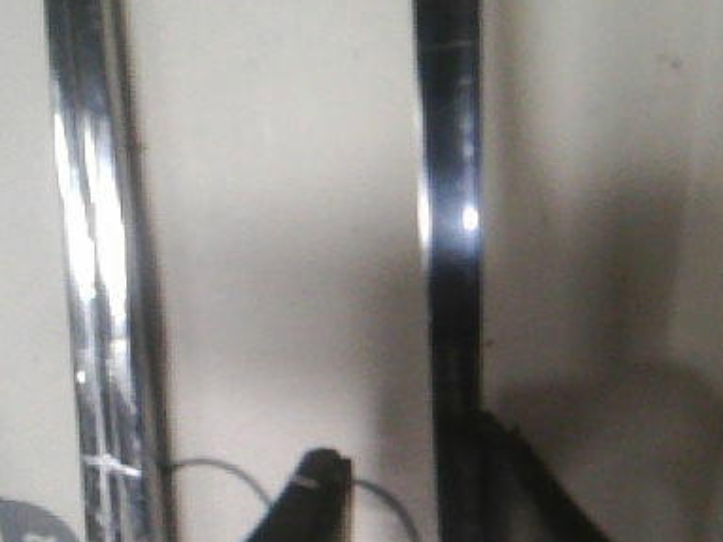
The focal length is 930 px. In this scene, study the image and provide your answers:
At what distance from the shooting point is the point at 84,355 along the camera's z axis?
0.467 feet

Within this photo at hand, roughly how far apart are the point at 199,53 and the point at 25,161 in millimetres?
33

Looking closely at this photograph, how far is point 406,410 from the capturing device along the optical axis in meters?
0.131

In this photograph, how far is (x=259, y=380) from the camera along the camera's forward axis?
0.137 meters

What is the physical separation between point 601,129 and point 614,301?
22mm

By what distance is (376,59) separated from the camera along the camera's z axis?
11.9 centimetres

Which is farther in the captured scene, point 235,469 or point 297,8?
point 235,469

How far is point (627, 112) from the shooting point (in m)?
0.110

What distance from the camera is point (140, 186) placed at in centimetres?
13.2

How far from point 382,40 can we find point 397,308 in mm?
36

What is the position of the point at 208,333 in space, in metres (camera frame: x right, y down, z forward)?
(-0.022, 0.009, 0.137)

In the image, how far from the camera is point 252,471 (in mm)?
142

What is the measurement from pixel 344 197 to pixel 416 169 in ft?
0.035

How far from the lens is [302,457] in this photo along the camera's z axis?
5.07 inches

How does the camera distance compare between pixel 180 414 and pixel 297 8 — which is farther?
pixel 180 414

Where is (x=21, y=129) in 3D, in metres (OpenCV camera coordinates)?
(-0.049, -0.020, 0.136)

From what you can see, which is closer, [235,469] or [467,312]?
[467,312]

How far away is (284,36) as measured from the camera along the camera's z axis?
0.121 metres

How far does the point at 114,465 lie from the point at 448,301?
2.41 inches

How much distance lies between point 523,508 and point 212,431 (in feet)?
0.183

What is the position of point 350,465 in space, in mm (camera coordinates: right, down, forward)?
(-2, 27, 131)
